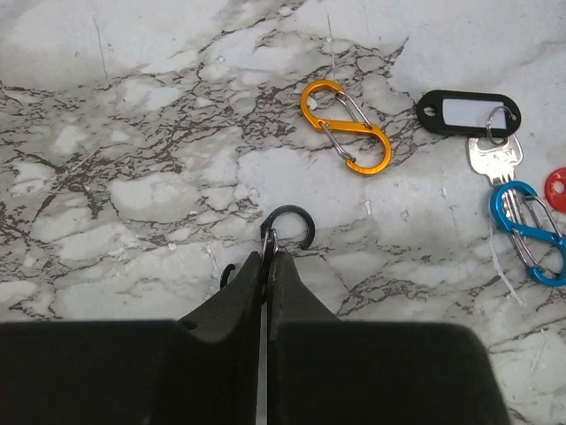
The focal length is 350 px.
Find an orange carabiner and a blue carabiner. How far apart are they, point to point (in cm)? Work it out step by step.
Orange carabiner: pixel (321, 124), depth ≈ 15.6 cm
Blue carabiner: pixel (527, 230), depth ≈ 15.2 cm
Difference across the image ≈ 10.3 cm
Depth difference = 15.6 − 15.2 = 0.4 cm
Straight-line distance = √(difference across the image² + depth difference²) = √(10.3² + 0.4²) = 10.3 cm
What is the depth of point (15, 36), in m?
0.16
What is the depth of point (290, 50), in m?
0.17
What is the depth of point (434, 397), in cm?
2.9
